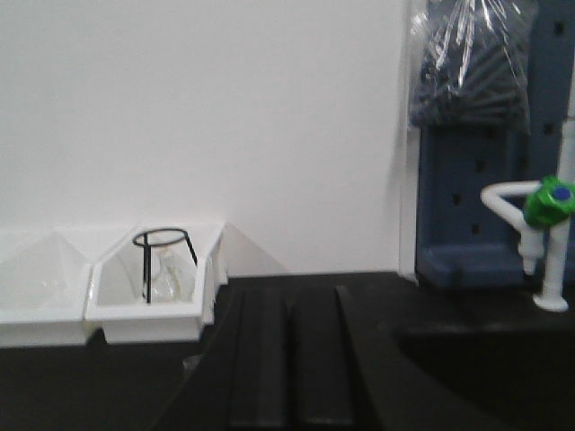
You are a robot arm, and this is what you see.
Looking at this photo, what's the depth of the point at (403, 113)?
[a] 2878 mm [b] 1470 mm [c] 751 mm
[c]
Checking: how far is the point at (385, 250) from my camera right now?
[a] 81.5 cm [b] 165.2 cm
[a]
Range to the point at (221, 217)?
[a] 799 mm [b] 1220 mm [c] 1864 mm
[a]
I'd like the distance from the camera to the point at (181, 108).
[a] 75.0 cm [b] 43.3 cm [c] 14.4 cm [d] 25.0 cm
[a]
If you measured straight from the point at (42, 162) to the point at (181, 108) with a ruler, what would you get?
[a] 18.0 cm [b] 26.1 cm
[b]
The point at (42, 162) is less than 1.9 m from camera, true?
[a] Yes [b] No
[a]
